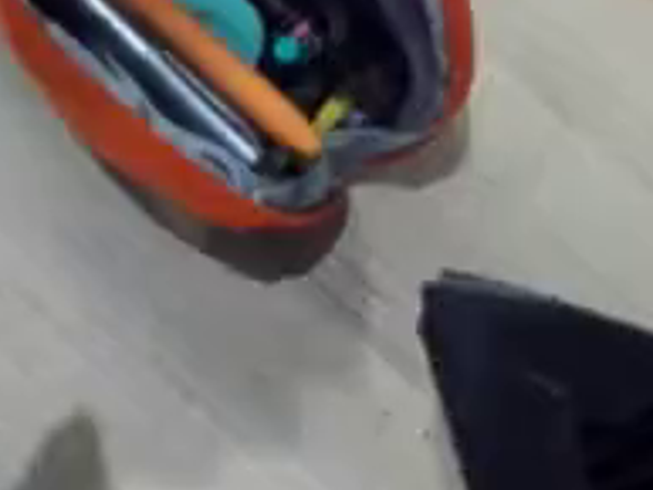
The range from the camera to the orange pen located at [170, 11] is 0.33m.
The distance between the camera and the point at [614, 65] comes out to 0.39m.
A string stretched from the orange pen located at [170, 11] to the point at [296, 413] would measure 0.12m.
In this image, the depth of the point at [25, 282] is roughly 0.37m.
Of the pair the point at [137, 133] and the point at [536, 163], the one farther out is the point at [536, 163].
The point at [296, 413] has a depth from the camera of 0.36m.
